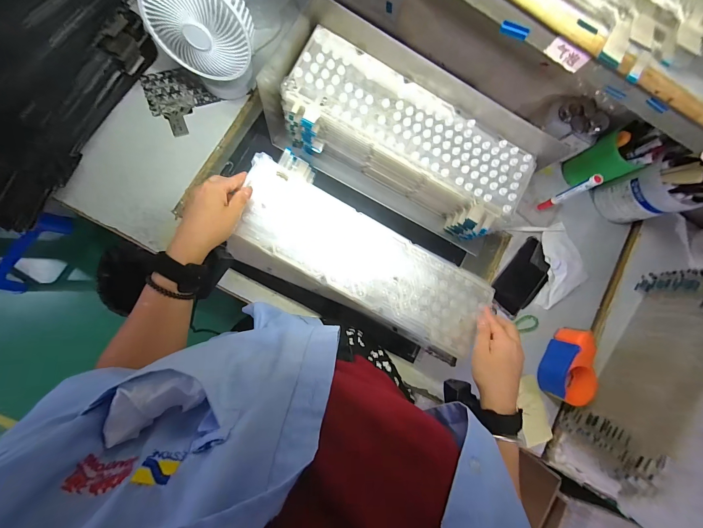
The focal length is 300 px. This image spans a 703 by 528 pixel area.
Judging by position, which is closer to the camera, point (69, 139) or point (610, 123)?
point (69, 139)

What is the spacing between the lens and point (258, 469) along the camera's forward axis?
0.601ft

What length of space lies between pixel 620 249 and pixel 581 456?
446 mm

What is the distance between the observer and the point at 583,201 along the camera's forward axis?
653 millimetres

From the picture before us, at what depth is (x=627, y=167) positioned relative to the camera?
0.571 m

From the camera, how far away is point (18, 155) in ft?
1.349

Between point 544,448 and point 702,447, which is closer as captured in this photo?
point 702,447

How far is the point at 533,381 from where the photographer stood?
611 mm

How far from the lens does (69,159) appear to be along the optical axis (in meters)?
0.480

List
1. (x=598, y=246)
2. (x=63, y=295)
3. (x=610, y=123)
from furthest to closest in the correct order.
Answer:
(x=63, y=295), (x=598, y=246), (x=610, y=123)

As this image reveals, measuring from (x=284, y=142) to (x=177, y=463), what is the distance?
541 millimetres

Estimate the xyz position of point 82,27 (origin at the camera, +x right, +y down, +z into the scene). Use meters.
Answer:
(-0.378, -0.333, 0.416)

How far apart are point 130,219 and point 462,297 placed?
0.590 metres

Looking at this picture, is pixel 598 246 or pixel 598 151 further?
pixel 598 246

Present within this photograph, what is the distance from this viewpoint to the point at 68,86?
17.10 inches

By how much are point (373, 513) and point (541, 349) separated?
0.575 meters

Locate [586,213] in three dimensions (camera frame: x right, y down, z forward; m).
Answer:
(0.521, -0.111, 0.656)

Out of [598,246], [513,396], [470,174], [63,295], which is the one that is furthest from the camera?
[63,295]

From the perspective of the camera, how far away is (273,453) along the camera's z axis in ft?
0.642

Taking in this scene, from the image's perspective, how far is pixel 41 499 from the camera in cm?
15.0

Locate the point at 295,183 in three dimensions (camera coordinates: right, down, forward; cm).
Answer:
(-8.7, -12.5, 45.9)

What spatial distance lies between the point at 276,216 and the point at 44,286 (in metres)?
1.359

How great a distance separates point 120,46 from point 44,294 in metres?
1.280
